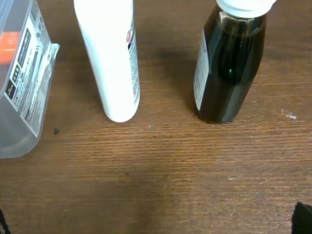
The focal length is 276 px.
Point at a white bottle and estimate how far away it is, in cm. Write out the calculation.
Pixel: (111, 48)
Edge pixels: (85, 49), (135, 42)
Span in pixels = sqrt((135 - 85)**2 + (49 - 42)**2) = 50 px
Actual span ~ 2.9 cm
Distance = focal length * actual span / span in pixels = 276 * 2.9 / 50 = 16.0 cm
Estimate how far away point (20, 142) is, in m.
0.19
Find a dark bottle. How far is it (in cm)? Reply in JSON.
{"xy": [230, 69], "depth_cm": 16.0}
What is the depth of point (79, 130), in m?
0.22
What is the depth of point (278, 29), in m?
0.26
